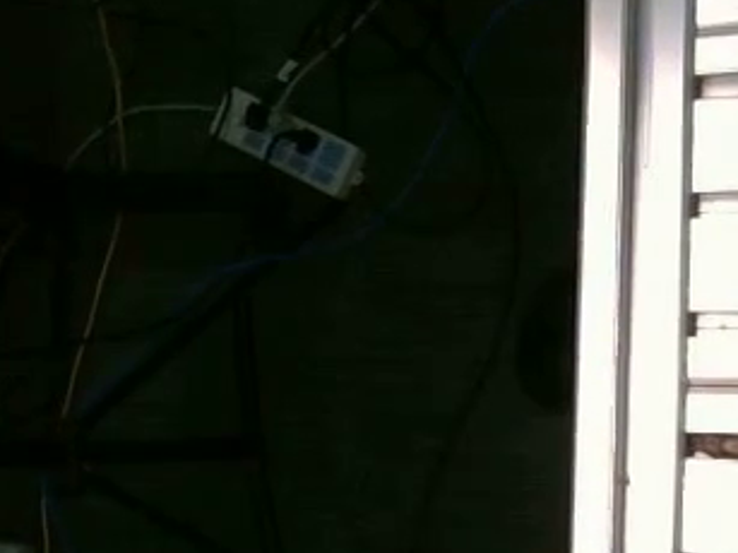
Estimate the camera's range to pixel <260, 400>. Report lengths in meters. 1.28
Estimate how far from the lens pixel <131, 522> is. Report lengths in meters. 1.35
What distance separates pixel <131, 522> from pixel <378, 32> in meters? 0.74
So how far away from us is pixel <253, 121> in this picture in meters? 1.35
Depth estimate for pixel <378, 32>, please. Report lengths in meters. 1.28
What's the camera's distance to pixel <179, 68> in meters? 1.41
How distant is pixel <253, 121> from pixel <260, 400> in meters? 0.37
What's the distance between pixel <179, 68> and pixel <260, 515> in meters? 0.62
